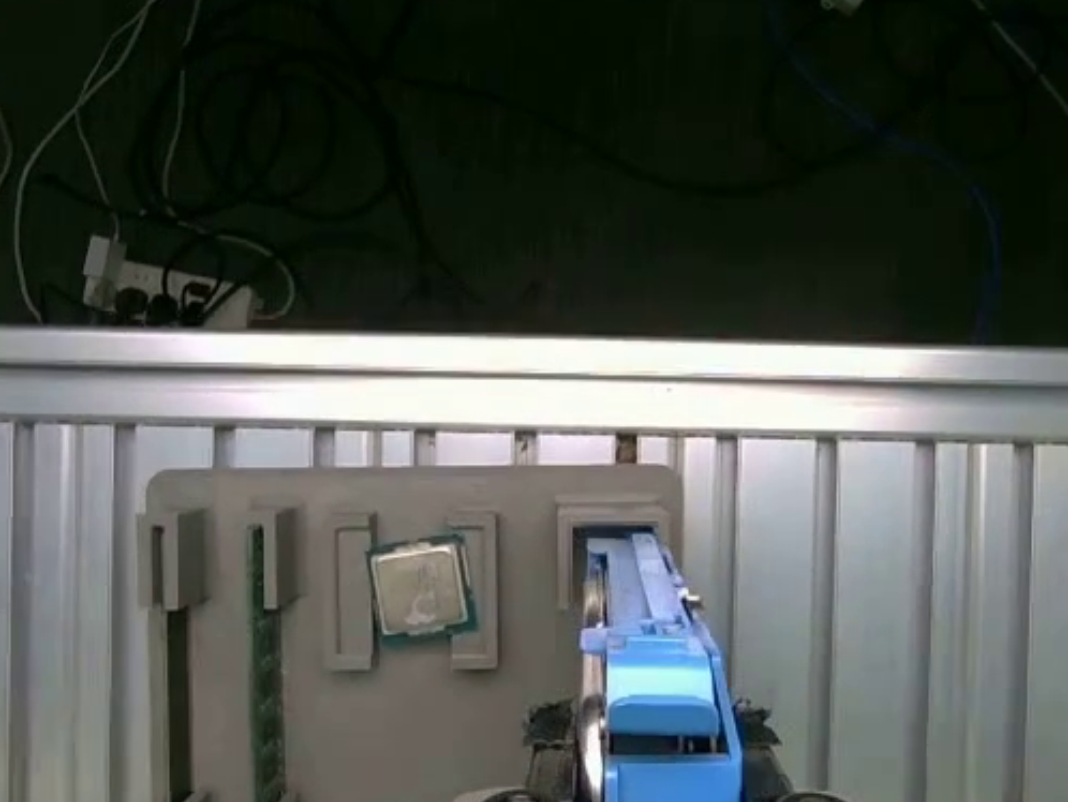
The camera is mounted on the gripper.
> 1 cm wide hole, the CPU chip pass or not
No
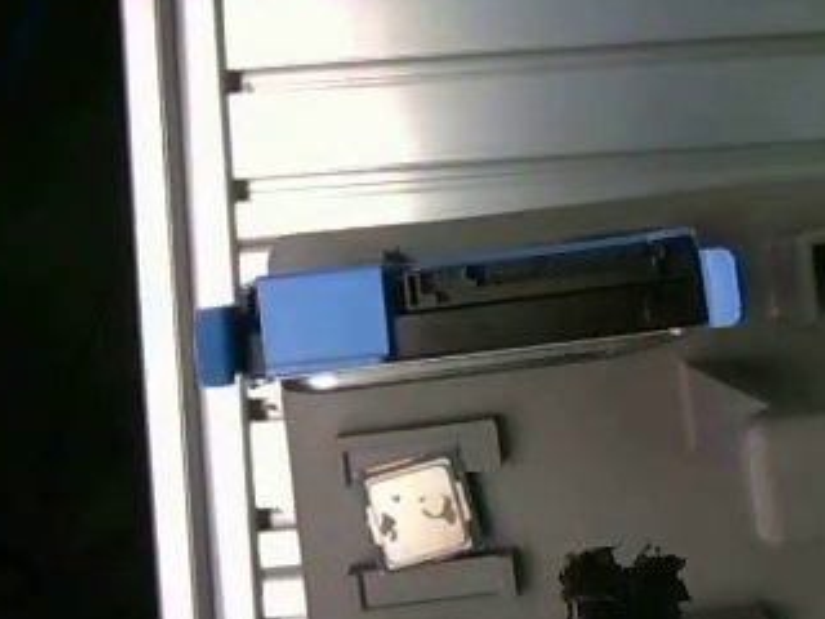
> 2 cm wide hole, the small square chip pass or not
No
